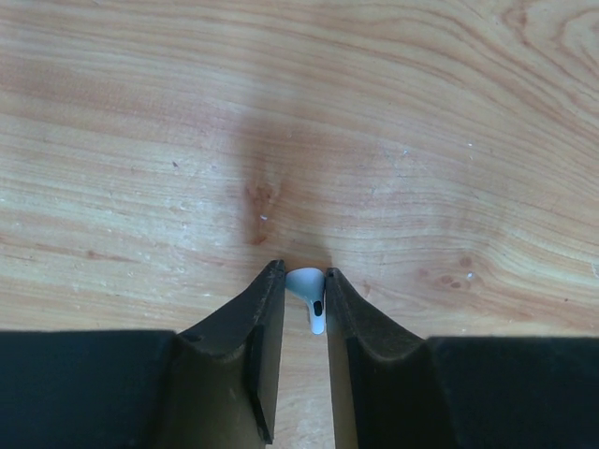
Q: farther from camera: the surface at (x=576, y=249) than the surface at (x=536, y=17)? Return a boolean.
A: true
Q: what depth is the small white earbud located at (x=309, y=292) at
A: 148 mm
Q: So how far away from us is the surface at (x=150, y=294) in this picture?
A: 152 mm
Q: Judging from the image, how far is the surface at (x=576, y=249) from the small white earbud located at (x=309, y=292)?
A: 118 mm
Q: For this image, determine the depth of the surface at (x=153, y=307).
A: 154 mm
